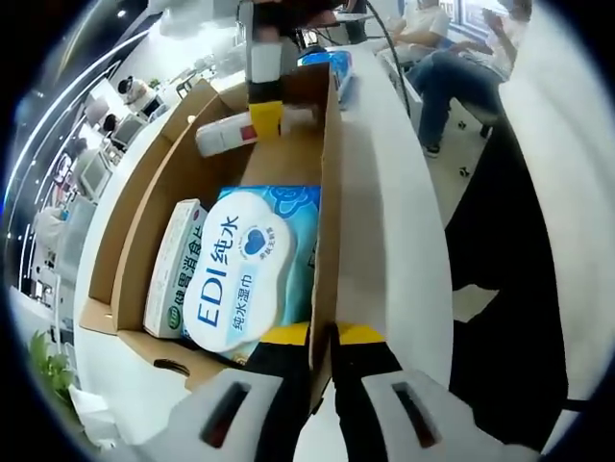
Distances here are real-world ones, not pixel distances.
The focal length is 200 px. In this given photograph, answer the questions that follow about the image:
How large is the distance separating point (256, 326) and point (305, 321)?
0.028 meters

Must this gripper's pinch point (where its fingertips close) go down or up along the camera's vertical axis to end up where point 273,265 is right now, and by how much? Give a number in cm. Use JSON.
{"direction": "up", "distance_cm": 3.3}

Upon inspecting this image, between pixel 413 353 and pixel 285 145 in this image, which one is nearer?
pixel 413 353

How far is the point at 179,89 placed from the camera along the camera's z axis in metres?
1.802

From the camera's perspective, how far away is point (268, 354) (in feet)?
0.241

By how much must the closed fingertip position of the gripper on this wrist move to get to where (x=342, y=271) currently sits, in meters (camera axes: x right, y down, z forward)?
(0.023, -0.019, 0.043)

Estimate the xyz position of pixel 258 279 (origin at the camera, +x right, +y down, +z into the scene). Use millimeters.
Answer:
(-34, 26, 111)

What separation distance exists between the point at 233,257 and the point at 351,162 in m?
0.161

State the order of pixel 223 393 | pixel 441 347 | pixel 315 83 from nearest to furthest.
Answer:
pixel 223 393, pixel 441 347, pixel 315 83

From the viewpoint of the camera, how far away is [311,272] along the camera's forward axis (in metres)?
0.123

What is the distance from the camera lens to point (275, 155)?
0.784 ft

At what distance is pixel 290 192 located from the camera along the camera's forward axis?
5.59 inches

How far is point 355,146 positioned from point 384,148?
0.036 m

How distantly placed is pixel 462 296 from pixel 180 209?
1.074 m

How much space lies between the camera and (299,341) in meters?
0.085

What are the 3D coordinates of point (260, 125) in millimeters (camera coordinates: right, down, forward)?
(-50, -94, 154)

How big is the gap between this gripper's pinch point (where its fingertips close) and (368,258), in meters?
0.069

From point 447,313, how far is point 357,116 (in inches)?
10.27

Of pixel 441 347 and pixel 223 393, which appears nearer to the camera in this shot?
pixel 223 393

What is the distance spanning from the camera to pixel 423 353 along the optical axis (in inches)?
4.89

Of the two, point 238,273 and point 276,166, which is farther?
point 276,166

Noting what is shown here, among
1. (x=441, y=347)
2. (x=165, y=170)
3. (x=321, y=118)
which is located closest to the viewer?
(x=441, y=347)

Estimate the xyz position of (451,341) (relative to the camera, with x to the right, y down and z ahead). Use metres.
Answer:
(0.109, 0.087, 0.122)

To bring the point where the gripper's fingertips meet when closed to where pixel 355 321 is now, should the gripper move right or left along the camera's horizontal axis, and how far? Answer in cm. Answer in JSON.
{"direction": "right", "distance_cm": 3.2}

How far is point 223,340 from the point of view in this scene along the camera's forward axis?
0.331 feet

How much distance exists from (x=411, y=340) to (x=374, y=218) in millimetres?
111

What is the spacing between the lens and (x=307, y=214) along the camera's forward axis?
0.132m
